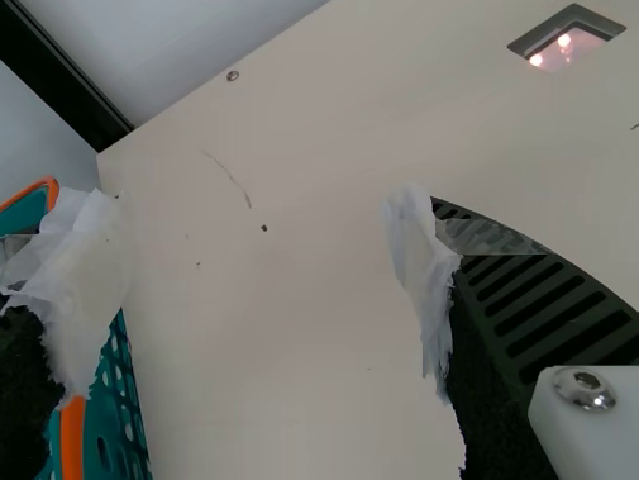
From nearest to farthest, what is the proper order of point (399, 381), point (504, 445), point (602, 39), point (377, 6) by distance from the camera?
point (504, 445) < point (399, 381) < point (602, 39) < point (377, 6)

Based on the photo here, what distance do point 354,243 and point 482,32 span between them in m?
0.215

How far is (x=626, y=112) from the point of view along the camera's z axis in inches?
12.57

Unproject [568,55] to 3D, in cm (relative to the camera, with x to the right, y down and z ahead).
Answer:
(18.2, -13.5, 35.9)

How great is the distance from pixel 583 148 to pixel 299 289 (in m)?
0.204

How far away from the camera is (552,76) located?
355 mm

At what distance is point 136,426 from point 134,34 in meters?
0.391

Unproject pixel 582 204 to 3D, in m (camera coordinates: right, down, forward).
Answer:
(0.156, -0.021, 0.298)

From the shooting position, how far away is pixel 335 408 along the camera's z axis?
0.944ft

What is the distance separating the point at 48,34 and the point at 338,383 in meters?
0.433

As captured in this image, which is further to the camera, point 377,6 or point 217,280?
point 377,6

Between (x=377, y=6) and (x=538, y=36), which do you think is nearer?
(x=538, y=36)

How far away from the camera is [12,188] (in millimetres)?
551

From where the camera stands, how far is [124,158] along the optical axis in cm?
49.3

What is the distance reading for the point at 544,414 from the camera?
68 mm

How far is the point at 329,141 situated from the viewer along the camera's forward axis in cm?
39.9

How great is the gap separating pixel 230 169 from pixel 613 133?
284 millimetres

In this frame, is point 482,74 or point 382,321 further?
point 482,74

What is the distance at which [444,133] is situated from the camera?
36.2 cm

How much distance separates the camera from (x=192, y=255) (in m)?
0.387

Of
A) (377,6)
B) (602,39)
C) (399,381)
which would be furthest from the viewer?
(377,6)

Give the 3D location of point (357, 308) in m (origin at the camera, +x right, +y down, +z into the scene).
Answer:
(0.023, 0.043, 0.315)

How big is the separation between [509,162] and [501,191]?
2.4 centimetres
